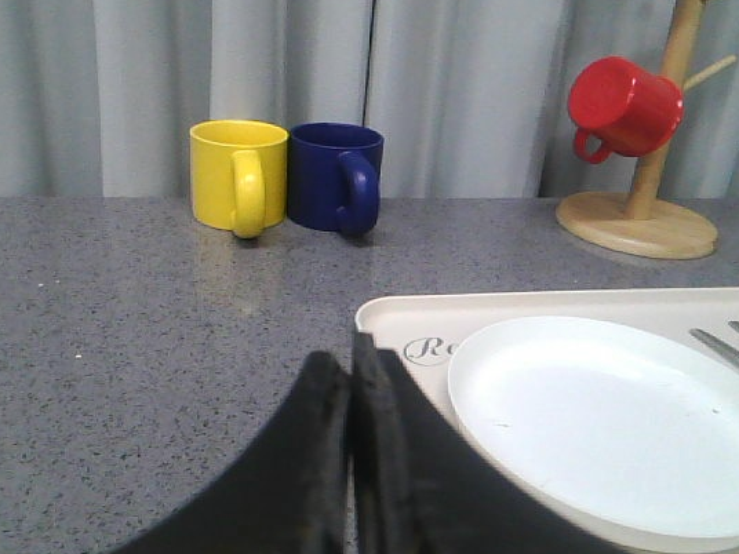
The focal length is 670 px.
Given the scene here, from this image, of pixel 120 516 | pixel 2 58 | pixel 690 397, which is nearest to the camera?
pixel 120 516

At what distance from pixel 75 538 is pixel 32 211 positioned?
0.404 meters

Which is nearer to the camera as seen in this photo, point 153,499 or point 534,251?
point 153,499

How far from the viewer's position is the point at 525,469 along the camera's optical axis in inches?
14.11

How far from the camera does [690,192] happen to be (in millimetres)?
793

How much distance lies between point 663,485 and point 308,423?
0.318m

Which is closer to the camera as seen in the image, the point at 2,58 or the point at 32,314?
the point at 32,314

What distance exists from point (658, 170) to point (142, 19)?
498mm

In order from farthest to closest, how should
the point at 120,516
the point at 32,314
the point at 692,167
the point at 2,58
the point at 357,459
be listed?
the point at 692,167 → the point at 2,58 → the point at 32,314 → the point at 120,516 → the point at 357,459

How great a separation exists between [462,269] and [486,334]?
5.26 inches

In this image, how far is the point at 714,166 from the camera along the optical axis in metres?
0.777

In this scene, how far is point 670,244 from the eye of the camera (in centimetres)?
62.4

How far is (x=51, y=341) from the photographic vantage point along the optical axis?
43.0cm

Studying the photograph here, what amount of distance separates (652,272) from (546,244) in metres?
0.092

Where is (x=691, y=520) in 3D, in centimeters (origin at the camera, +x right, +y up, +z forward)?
(15.3, -11.5, 33.6)

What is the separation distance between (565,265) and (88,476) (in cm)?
41.8

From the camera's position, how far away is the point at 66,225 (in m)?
0.591

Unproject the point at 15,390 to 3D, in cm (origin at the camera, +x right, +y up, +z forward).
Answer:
(-20.0, -6.4, 38.2)

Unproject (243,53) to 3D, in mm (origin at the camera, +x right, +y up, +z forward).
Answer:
(-118, 209, 620)

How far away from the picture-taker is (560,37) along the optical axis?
657 mm

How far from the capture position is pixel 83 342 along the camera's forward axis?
0.431 metres

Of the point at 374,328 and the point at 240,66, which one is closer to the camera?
the point at 374,328

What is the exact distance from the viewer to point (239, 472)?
0.079 m
